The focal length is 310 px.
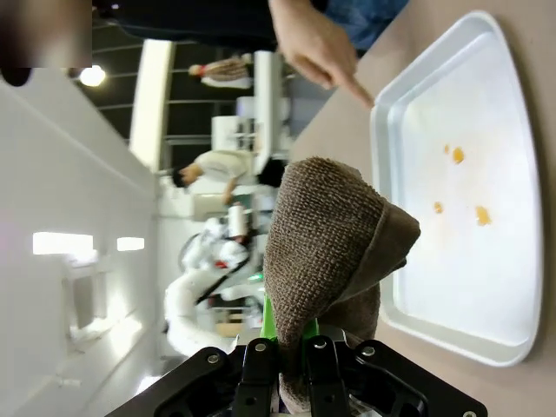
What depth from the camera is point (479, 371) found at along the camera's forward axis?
273 millimetres

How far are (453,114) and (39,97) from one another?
2.81m

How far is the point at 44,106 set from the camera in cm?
202.8

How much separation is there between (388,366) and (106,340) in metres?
3.87

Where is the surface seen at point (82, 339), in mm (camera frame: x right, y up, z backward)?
(-1929, -1229, -2529)

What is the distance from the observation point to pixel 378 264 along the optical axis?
0.12 m

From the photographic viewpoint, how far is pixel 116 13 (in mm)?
530

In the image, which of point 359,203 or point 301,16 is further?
point 301,16

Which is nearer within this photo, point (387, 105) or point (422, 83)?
point (422, 83)

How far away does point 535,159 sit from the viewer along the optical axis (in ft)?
0.65

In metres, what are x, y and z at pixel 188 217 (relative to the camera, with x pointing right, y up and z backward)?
(-1.482, -0.057, -5.123)

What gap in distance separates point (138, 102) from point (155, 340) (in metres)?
4.15

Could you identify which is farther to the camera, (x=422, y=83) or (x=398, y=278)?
(x=398, y=278)

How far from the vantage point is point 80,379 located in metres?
2.30

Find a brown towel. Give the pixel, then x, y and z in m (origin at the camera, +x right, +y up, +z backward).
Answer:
(327, 235), at (0.017, -0.008, -0.111)

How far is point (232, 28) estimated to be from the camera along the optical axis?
596mm

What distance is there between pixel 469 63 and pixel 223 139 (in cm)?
493.9

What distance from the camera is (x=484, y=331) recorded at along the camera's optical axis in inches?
10.93
